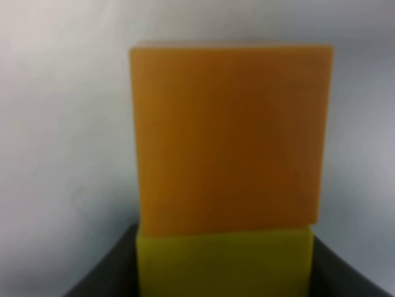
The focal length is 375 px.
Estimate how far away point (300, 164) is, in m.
0.097
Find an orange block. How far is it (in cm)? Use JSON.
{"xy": [228, 132], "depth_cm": 9.2}
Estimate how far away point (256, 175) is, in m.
0.096
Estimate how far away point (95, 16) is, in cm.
11.0
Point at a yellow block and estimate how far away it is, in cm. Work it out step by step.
Pixel: (223, 263)
Edge pixels: (138, 261), (311, 261)
Size in pixels = 311 − 138 = 173 px
Actual size ≈ 4.8 cm
Depth = focal length × actual size / size in pixels = 375 × 4.8 / 173 = 10.4 cm
